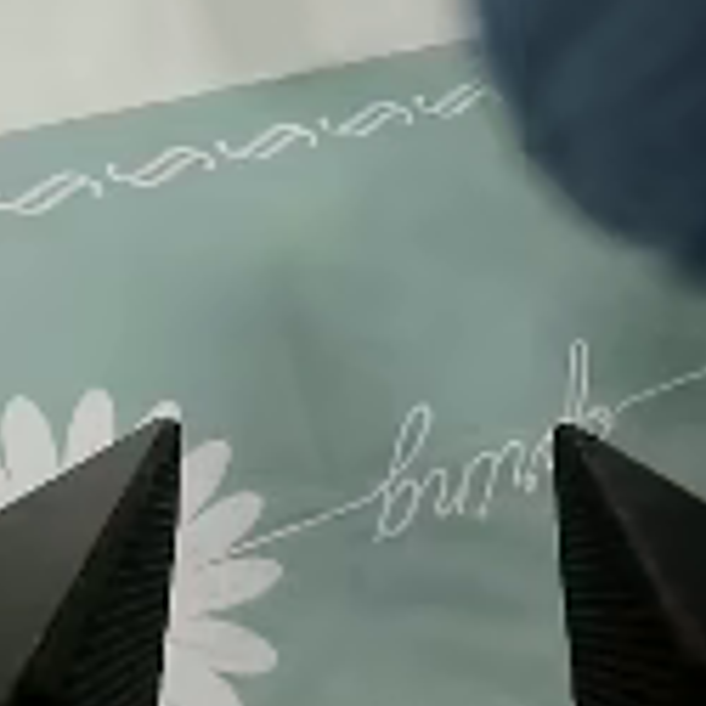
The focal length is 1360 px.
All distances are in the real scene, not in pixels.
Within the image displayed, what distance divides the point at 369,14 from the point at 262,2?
37 millimetres

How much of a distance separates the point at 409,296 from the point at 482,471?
0.063 metres

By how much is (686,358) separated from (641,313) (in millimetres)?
25

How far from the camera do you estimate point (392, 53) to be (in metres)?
0.431

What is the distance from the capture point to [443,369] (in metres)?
0.438

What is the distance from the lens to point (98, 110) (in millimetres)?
389

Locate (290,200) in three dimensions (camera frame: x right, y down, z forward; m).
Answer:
(-0.019, -0.047, 0.415)

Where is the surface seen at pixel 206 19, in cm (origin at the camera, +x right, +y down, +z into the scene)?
(-4.4, -10.0, 40.3)

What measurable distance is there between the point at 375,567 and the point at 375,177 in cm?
12.2

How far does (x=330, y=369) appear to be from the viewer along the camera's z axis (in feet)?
1.379

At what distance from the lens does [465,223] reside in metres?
0.443

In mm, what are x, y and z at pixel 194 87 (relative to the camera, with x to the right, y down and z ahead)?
(-47, -79, 402)

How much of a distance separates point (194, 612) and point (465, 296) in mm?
132

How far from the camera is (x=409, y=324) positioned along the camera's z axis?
433 millimetres

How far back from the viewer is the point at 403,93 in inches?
17.03

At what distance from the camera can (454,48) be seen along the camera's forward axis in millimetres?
441

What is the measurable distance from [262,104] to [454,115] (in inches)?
2.67

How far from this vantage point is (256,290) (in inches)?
16.15
